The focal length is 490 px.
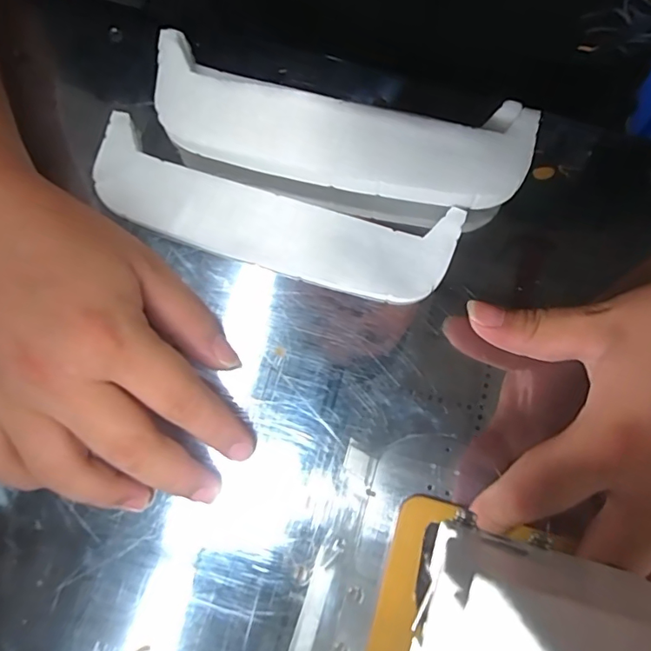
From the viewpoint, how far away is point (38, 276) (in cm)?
19.4

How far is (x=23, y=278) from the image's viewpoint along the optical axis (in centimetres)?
19.3

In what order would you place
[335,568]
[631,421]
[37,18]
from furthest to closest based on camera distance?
[37,18]
[335,568]
[631,421]

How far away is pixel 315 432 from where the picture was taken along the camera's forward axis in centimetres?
25.0

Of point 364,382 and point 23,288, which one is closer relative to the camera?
point 23,288

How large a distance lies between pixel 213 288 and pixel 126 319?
2.58 inches

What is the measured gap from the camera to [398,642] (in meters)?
0.224

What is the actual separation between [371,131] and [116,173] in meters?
0.138

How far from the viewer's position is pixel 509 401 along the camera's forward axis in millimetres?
296

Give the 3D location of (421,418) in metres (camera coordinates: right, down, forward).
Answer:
(0.048, 0.047, 0.249)

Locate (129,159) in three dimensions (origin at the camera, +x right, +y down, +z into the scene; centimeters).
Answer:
(-10.6, -9.1, 26.7)

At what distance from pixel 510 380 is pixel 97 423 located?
228 millimetres

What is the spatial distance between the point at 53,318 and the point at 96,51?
0.186 meters

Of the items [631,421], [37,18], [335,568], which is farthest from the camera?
[37,18]

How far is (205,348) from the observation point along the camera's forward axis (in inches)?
9.35

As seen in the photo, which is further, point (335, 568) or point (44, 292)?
point (335, 568)

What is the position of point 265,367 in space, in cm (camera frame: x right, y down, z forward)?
(-3.1, 2.1, 25.3)

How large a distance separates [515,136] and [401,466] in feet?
0.578

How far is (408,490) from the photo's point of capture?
0.243 meters

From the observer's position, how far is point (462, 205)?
0.821 ft

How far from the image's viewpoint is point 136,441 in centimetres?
20.6

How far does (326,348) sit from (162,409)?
8.6 centimetres

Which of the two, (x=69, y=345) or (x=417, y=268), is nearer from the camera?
(x=69, y=345)
